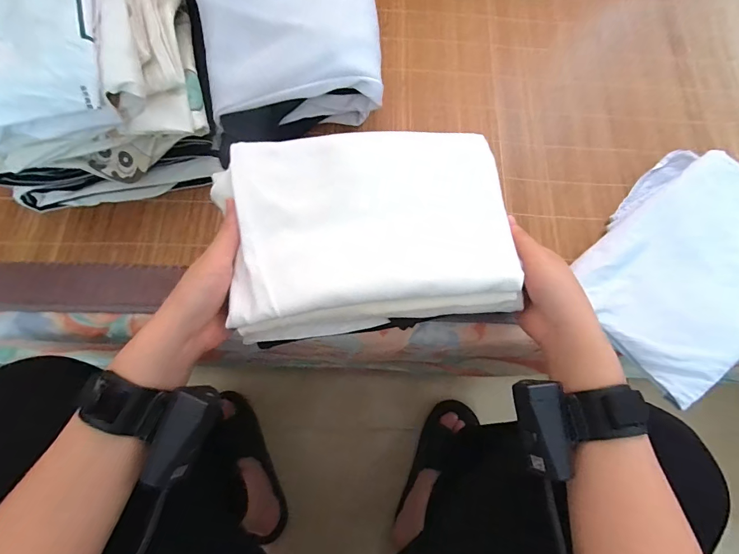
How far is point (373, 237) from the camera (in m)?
0.302
